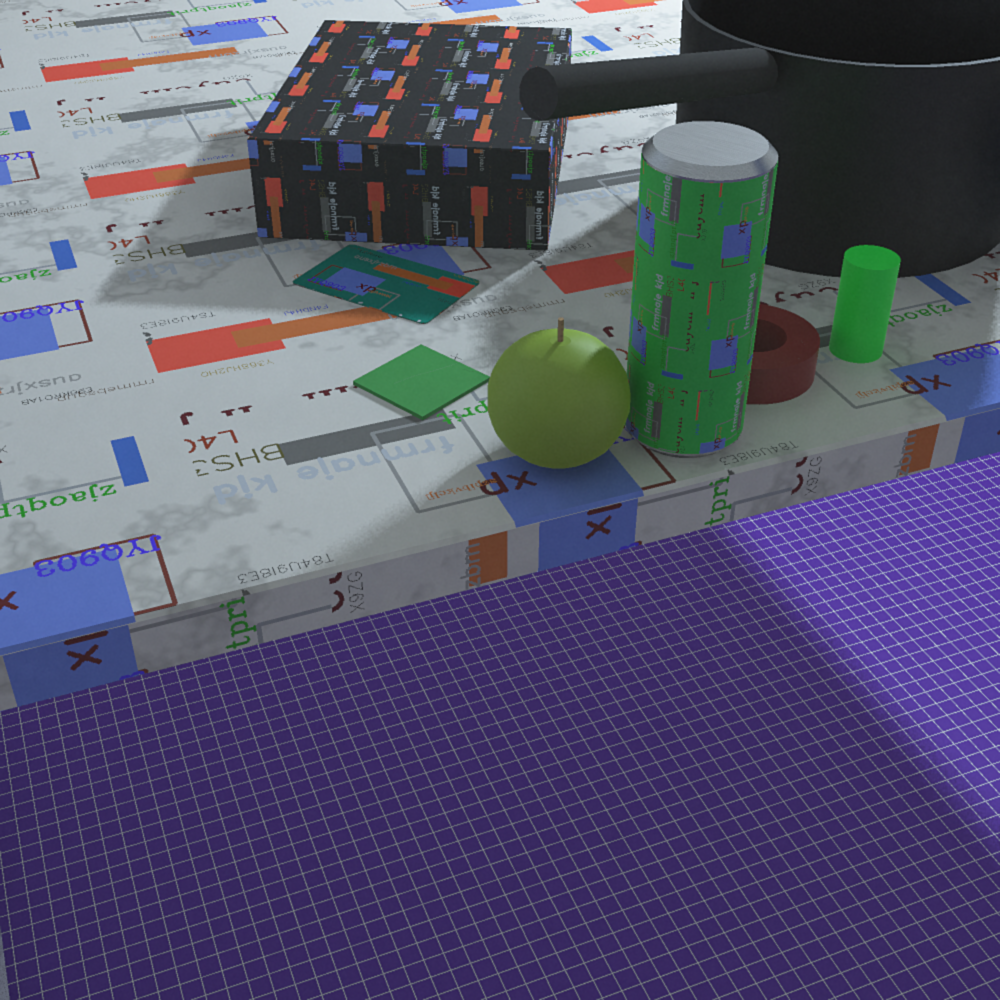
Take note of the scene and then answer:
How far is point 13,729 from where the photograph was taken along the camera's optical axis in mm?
1508

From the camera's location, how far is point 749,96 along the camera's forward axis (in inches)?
27.30

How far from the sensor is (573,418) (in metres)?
0.55

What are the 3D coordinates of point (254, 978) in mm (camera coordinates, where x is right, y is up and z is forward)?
(-228, -444, 1257)

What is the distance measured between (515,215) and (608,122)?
7.89 inches

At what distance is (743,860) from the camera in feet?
4.48

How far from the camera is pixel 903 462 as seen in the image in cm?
62.2

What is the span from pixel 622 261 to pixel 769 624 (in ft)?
3.24

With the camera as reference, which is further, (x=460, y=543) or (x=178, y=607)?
(x=460, y=543)

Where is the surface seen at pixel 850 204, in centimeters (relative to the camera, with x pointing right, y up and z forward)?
(18.1, 15.2, 69.9)

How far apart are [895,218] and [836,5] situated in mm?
200

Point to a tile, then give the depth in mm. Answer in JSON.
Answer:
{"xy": [421, 381], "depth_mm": 636}

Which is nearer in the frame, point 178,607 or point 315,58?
point 178,607

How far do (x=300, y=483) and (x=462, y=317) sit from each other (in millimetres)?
158

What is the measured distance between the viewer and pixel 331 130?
737mm

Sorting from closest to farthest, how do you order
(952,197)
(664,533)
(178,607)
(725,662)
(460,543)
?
(178,607) < (460,543) < (664,533) < (952,197) < (725,662)

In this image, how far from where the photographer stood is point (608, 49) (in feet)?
3.35

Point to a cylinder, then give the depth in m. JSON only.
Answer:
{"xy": [864, 303], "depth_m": 0.635}

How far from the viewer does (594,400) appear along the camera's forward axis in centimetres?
54.9
